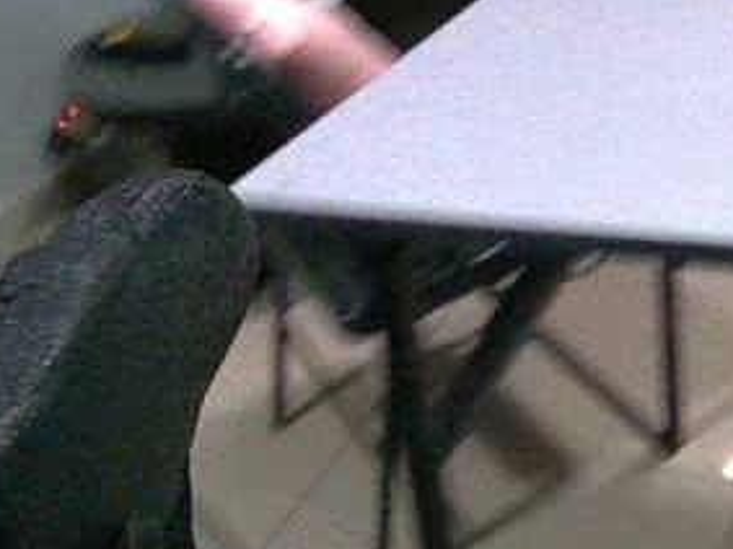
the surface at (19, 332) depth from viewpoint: 0.073 metres
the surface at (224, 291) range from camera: 0.094 metres
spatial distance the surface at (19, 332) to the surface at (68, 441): 0.009 metres
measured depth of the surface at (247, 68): 0.969 metres
